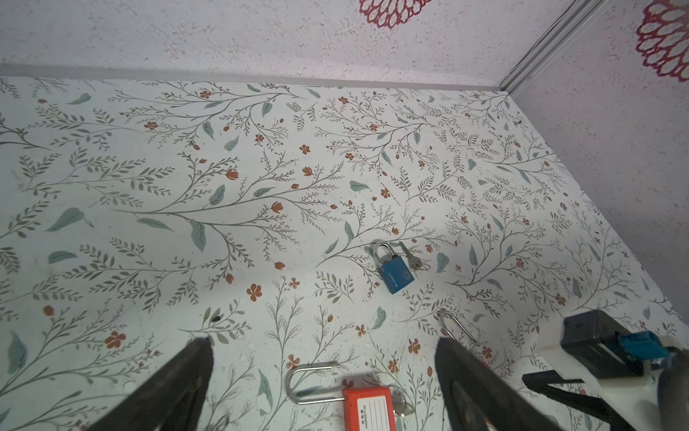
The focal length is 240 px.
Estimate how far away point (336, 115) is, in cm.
43.1
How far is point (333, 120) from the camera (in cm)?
42.4
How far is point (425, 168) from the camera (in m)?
0.430
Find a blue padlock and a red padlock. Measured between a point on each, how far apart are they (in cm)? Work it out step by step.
Blue padlock: pixel (393, 270), depth ≈ 31.0 cm
Red padlock: pixel (369, 415), depth ≈ 22.9 cm
Gap across the image ≈ 12.0 cm
Depth gap = 31.0 - 22.9 = 8.1 cm
Distance = √(gap across the image² + depth gap²) = √(12.0² + 8.1²) = 14.5 cm
